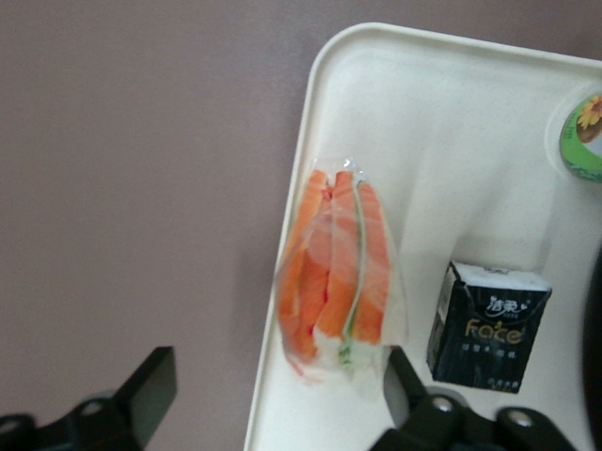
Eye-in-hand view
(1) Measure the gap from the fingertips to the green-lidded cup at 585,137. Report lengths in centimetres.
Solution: The fingertips are 18.6 cm from the green-lidded cup at 585,137.
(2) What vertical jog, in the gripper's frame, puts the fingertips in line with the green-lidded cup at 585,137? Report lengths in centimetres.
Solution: The up/down offset of the green-lidded cup at 585,137 from the tool axis, in gripper coordinates, is 9.4 cm up.
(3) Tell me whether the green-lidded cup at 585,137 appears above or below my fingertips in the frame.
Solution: The green-lidded cup at 585,137 appears above the fingertips in the frame.
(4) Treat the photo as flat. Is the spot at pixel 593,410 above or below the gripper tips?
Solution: In the photo, the spot at pixel 593,410 is below the gripper tips.
